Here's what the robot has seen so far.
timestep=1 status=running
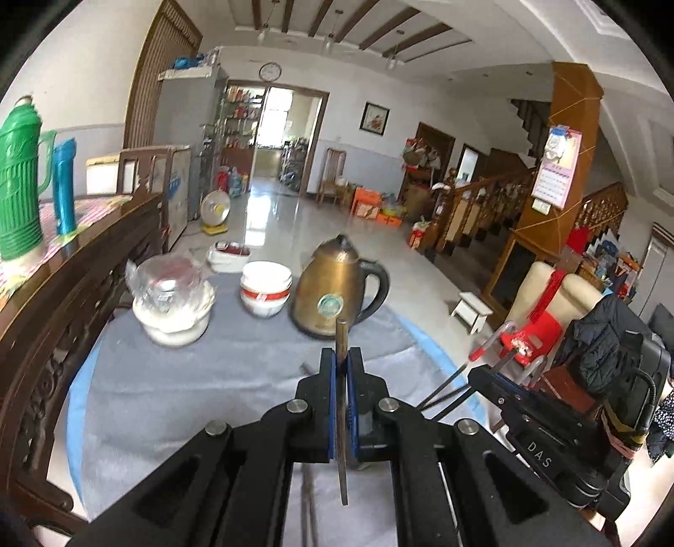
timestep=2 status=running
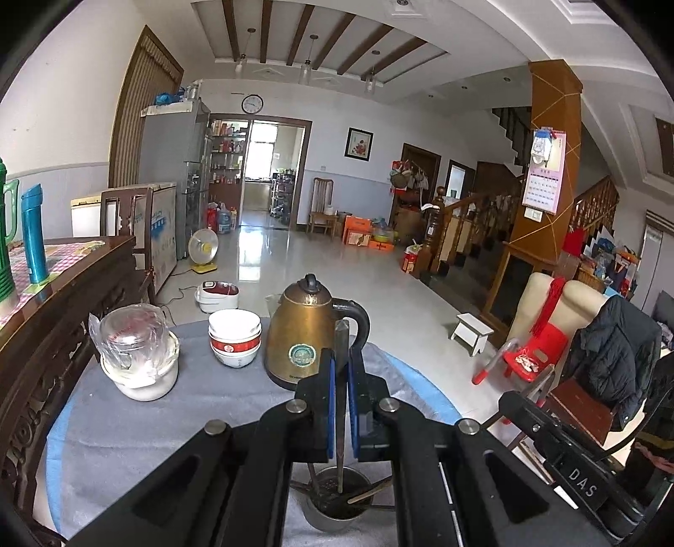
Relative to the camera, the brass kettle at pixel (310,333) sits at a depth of 48 cm.
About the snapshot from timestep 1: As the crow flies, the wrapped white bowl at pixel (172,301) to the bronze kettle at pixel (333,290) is 32 cm.
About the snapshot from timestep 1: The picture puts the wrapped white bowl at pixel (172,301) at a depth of 40 cm.
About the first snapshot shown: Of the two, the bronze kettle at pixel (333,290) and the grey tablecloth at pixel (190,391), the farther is the bronze kettle.
